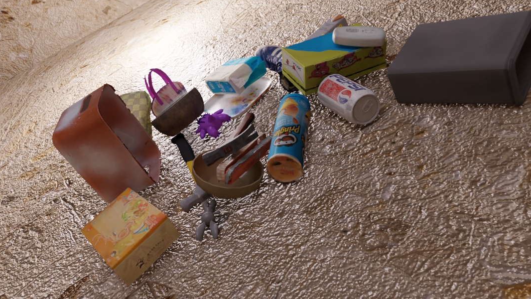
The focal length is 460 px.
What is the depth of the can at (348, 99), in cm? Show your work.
Edge pixels: (319, 85), (378, 115)
True span ≈ 14.2 cm
Apparent span = √((378 − 319)² + (115 − 85)²) = 66 px
Distance = focal length × true span / apparent span = 460 × 14.2 / 66 = 99.0 cm
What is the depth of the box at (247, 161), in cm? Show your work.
Edge pixels: (218, 180), (271, 137)
True span ≈ 14.3 cm
Apparent span = √((271 − 218)² + (180 − 137)²) = 68 px
Distance = focal length × true span / apparent span = 460 × 14.3 / 68 = 96.7 cm
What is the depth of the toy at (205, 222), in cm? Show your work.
Edge pixels: (212, 199), (216, 239)
True span ≈ 8.3 cm
Apparent span = √((216 − 212)² + (239 − 199)²) = 40 px
Distance = focal length × true span / apparent span = 460 × 8.3 / 40 = 95.5 cm
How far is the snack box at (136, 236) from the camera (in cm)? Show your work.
Edge pixels: (109, 266), (166, 215)
True span ≈ 16.4 cm
Apparent span = √((166 − 109)² + (266 − 215)²) = 76 px
Distance = focal length × true span / apparent span = 460 × 16.4 / 76 = 99.3 cm
